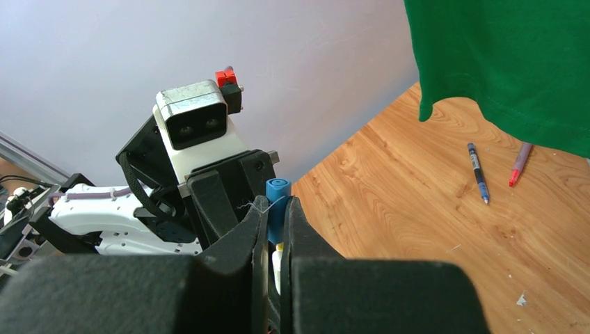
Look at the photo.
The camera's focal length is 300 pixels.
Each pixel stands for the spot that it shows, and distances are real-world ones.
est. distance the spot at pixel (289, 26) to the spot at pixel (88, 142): 0.505m
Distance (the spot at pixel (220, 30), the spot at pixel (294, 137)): 0.291m
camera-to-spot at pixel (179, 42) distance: 0.600m
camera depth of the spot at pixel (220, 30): 0.604m
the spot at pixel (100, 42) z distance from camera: 0.572m
